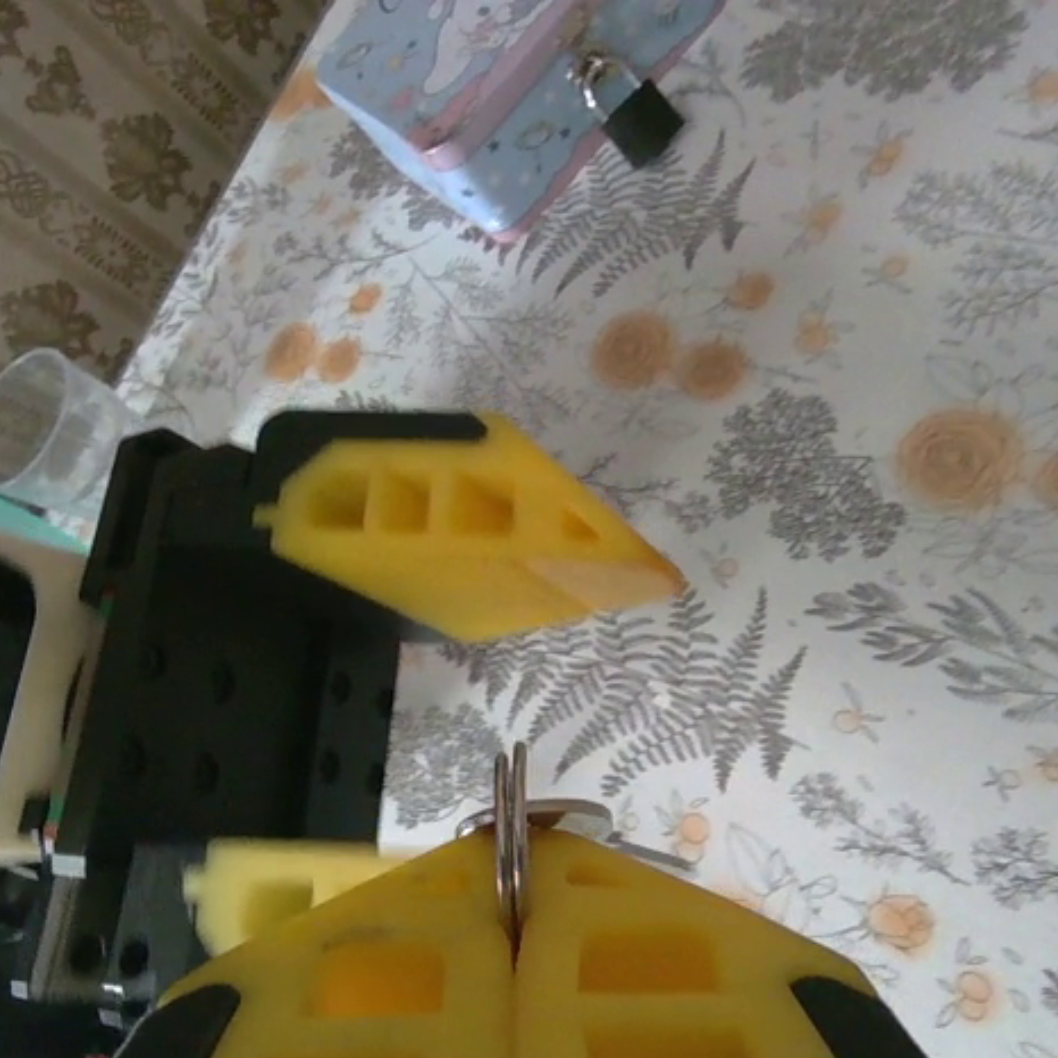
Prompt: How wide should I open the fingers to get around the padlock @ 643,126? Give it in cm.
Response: around 2.9 cm

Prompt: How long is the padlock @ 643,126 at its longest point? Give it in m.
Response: around 0.058 m

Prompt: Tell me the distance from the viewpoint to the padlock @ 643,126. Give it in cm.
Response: around 42.3 cm

